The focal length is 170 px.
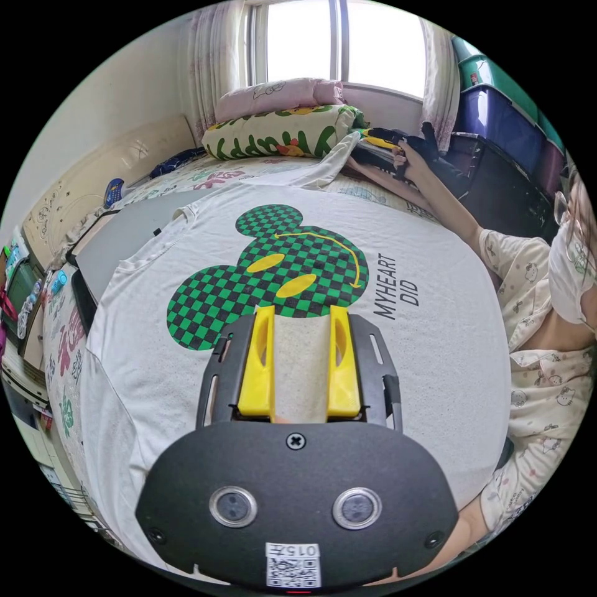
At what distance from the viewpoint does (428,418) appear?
224 millimetres

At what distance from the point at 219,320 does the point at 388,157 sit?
1149 mm

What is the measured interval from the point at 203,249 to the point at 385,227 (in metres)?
0.600

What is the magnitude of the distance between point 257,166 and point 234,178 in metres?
0.335

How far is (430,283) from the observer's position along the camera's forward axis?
15.69 inches

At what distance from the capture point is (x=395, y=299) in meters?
0.369

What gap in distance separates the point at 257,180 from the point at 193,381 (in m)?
0.999

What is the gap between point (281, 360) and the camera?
0.294 m

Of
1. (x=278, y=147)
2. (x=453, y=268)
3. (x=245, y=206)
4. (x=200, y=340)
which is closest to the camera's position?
(x=200, y=340)

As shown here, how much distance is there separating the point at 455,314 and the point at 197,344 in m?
0.607

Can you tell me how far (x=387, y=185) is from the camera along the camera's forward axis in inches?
31.16

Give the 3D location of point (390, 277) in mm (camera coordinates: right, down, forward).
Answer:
(229, -66, 407)

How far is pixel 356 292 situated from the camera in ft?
1.238

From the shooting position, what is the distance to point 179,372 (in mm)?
271

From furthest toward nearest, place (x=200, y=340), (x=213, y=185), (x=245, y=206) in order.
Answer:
(x=213, y=185), (x=245, y=206), (x=200, y=340)

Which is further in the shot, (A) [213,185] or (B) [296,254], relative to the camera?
(A) [213,185]

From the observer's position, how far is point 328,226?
0.518 meters

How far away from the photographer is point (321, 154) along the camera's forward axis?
122.4 cm

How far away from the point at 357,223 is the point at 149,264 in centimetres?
71.5

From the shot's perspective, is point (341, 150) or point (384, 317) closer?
point (384, 317)

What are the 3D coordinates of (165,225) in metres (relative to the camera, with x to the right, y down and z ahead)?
(-0.617, -0.355, 0.610)

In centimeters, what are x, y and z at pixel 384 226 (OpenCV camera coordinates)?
(29.5, -26.8, 53.9)
